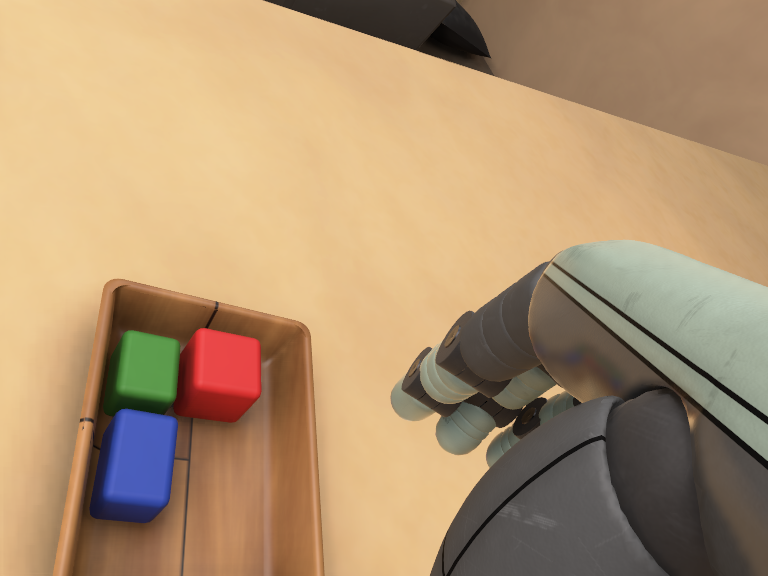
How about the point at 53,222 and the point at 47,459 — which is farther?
the point at 53,222

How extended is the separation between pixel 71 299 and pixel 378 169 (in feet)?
1.380

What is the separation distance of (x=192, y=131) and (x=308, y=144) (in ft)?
0.469

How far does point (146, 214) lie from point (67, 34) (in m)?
0.223

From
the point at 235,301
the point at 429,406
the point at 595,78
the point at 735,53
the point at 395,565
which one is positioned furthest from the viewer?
the point at 595,78

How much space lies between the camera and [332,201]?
712 millimetres

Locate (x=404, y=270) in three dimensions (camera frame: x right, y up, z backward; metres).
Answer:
(0.023, 0.019, -0.713)

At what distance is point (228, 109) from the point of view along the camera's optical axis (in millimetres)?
702

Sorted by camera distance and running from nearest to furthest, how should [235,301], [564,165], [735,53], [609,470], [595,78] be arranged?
[609,470], [235,301], [564,165], [735,53], [595,78]

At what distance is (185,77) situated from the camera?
69.2cm

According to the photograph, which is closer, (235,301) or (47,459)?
(47,459)

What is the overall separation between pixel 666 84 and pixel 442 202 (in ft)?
8.367

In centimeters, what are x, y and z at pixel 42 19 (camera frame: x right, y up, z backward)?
(-33.1, 26.0, -62.3)

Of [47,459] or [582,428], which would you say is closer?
[582,428]

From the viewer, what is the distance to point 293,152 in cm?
72.2

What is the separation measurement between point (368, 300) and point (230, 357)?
0.222m

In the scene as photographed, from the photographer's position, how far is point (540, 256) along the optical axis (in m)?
0.897

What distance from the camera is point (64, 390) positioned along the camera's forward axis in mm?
437

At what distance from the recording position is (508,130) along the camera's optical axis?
3.527 feet

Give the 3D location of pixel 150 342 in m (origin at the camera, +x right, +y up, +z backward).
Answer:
(-0.159, -0.037, -0.439)

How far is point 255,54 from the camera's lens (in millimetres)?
790

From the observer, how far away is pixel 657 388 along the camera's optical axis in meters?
0.098

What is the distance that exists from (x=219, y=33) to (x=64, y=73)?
0.227 meters
